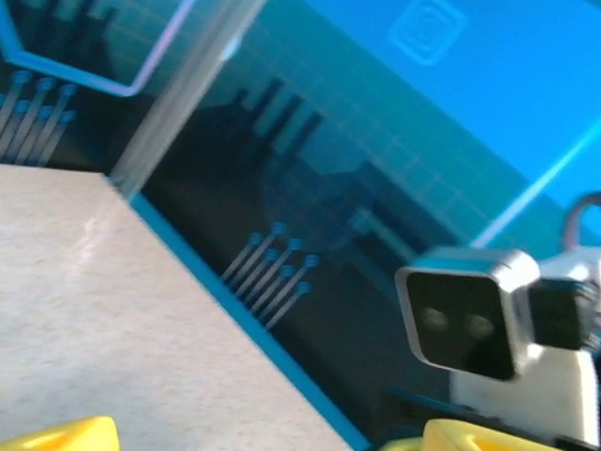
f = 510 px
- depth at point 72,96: 69 cm
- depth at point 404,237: 72 cm
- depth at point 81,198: 73 cm
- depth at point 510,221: 67 cm
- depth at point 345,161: 75 cm
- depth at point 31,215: 62 cm
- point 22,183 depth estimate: 66 cm
